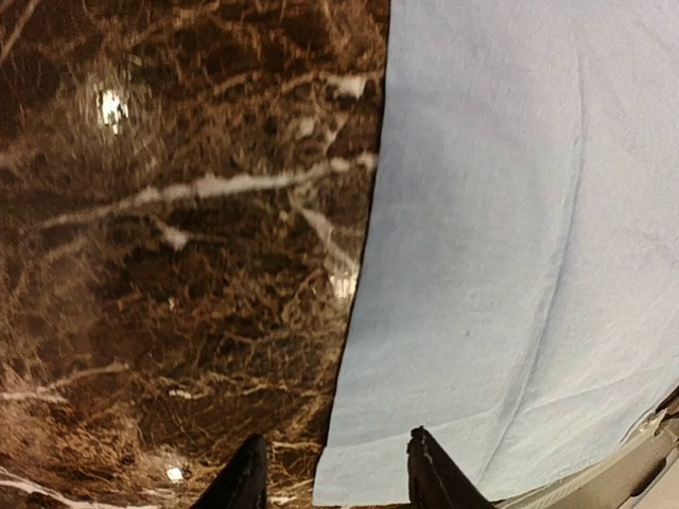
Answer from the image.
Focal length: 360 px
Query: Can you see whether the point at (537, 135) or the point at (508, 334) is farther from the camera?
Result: The point at (508, 334)
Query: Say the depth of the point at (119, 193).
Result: 9.5 centimetres
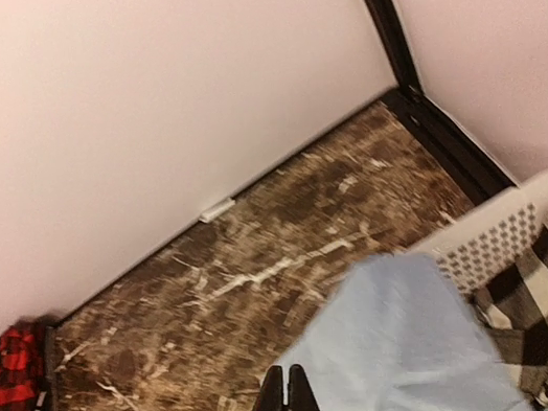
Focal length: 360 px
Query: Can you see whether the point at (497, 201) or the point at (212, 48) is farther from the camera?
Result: The point at (212, 48)
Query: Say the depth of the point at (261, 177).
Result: 58.1 centimetres
